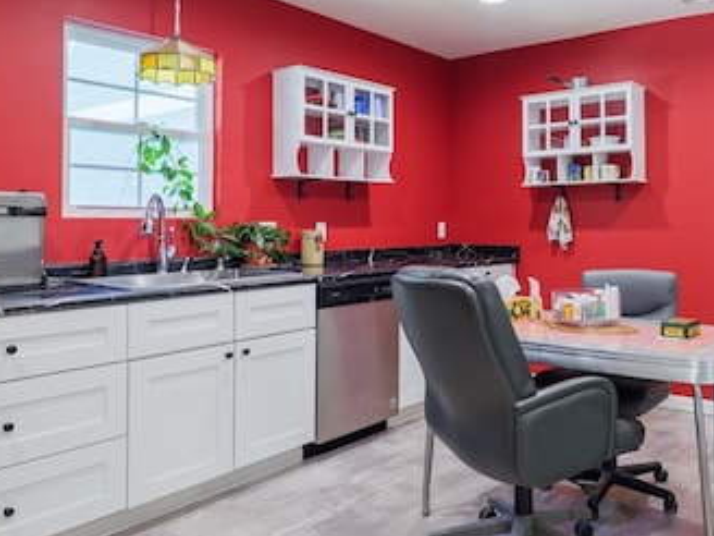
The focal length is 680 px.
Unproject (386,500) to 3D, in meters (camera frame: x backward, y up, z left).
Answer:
(-2.98, -0.97, -0.14)

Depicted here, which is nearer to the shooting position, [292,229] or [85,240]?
[85,240]

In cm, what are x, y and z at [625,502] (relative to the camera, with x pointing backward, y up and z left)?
(-281, -98, -113)

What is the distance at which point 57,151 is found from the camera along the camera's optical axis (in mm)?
3205

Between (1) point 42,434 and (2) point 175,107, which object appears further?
(2) point 175,107

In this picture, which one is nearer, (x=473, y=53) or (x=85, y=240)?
(x=85, y=240)

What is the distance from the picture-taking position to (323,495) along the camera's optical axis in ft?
10.0

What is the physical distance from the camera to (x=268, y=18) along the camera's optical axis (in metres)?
3.96

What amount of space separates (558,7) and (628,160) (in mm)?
1103

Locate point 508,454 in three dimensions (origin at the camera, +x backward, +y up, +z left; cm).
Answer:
(-201, -54, -45)

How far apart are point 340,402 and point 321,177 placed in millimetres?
1339

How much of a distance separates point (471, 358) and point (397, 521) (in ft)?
3.53

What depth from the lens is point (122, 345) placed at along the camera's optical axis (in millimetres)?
2685

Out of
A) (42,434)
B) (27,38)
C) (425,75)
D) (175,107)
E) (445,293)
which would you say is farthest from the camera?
(425,75)

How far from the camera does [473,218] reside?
5189 mm

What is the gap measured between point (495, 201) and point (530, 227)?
1.17 ft

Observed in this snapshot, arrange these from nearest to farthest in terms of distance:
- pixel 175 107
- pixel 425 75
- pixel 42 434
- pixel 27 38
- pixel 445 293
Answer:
pixel 445 293 < pixel 42 434 < pixel 27 38 < pixel 175 107 < pixel 425 75

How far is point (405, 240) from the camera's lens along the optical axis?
4957 mm

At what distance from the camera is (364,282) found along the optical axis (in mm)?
3649

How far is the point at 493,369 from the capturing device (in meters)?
1.96

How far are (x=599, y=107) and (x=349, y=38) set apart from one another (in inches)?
67.2

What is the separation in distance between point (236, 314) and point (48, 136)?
1130mm

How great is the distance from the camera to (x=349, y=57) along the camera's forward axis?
4457 millimetres
